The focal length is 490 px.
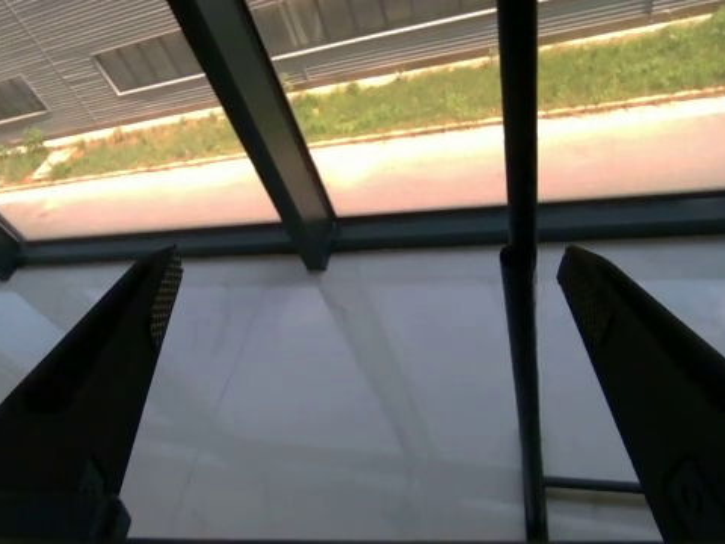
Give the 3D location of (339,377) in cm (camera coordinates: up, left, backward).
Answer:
(-9.6, 2.2, -44.9)

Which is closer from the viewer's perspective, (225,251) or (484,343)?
(484,343)

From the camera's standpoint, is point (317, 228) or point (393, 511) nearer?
point (393, 511)

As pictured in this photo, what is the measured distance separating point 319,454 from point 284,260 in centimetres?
23.4

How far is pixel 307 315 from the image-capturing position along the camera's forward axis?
504 millimetres

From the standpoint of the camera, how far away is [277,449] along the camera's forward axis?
0.42 meters

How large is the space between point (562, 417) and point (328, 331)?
0.711ft

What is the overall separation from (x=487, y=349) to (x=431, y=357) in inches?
1.87

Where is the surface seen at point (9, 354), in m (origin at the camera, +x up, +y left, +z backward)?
(-0.104, 0.443, -0.589)

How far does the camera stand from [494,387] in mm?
407

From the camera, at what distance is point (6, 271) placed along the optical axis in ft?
2.33

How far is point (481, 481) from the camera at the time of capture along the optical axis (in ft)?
1.20

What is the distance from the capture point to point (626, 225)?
0.49 meters

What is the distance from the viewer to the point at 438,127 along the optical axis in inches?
22.64

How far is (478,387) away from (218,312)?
0.29 metres

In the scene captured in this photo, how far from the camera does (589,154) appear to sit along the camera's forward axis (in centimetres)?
55.0

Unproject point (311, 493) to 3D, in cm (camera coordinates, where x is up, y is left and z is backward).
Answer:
(-17.6, 4.0, -38.9)

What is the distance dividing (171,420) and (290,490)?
0.15 m

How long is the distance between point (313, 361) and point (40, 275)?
47.5 centimetres

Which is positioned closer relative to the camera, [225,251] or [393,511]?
[393,511]

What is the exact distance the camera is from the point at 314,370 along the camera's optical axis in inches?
18.11
